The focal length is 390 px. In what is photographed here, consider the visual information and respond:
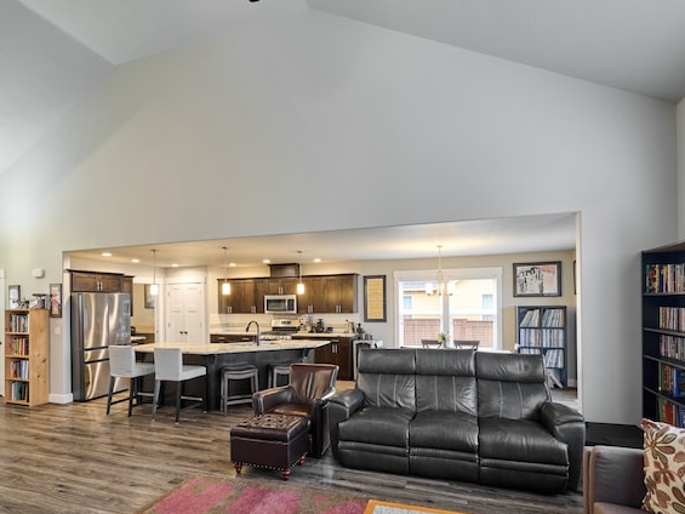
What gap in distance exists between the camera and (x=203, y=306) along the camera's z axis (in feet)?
29.6

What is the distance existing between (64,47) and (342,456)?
583 centimetres

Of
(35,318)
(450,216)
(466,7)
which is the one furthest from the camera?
(35,318)

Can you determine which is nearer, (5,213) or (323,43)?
(323,43)

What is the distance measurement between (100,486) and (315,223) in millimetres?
3285

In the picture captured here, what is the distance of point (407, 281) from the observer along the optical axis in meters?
8.19

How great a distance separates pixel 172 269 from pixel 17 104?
4708 millimetres

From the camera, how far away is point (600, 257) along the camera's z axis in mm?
3853

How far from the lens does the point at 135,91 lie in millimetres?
5573

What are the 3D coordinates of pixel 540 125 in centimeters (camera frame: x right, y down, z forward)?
(195, -130, 405)

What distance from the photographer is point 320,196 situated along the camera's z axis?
4.75 m

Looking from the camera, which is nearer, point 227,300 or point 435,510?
point 435,510

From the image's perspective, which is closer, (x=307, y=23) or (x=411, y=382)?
(x=411, y=382)

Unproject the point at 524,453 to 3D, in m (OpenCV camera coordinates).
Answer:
(1.42, 1.54, 3.11)

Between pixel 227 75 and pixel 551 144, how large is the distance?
3947mm

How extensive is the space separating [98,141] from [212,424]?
175 inches

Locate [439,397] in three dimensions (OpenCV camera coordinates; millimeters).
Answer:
(961, 1400, 3943)

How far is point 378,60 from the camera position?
4.57m

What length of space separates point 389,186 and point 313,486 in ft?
10.1

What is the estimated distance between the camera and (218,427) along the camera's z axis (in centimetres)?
474

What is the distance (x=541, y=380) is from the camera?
382cm

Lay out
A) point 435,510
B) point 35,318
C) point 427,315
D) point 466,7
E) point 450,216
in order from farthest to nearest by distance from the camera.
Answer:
point 427,315, point 35,318, point 450,216, point 466,7, point 435,510

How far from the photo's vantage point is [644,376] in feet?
12.1
